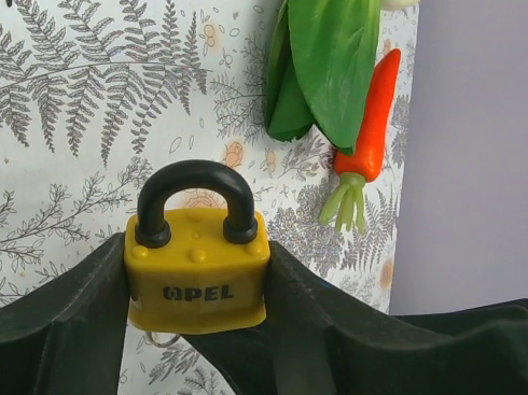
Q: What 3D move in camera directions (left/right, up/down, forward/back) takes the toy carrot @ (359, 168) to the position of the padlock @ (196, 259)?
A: left 142 millimetres; down 45 millimetres; back 253 millimetres
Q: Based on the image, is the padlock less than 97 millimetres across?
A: yes
